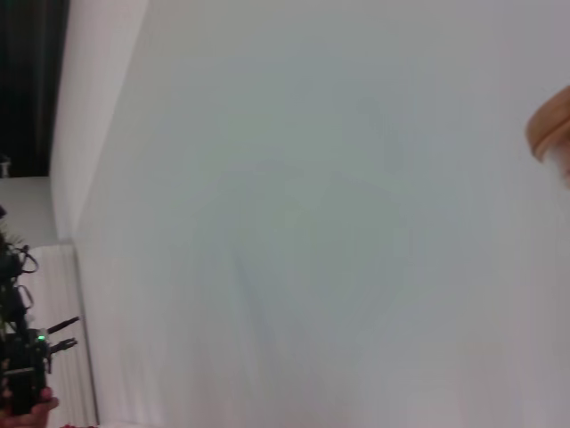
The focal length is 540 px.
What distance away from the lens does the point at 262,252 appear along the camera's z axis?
0.764 m

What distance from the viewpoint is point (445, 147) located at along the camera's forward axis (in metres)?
0.456

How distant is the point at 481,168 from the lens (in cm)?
42.6

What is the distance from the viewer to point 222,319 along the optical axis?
3.001 ft

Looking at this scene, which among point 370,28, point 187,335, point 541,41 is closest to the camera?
point 541,41

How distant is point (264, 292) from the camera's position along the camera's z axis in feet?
2.521

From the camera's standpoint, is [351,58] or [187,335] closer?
[351,58]

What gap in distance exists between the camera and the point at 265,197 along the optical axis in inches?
29.12

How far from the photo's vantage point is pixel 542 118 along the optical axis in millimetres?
239

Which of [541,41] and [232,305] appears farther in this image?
[232,305]

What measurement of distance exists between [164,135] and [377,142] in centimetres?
67.3

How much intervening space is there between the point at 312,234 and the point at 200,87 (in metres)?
0.400

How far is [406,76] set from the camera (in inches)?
19.26

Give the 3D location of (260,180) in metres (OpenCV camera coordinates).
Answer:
(-0.043, -0.049, 0.749)

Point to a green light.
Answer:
(41, 337)

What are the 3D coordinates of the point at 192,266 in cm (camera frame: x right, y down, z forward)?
(-18.5, 9.5, 101.6)

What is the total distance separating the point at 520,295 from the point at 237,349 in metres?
0.553

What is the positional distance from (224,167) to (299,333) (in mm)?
303
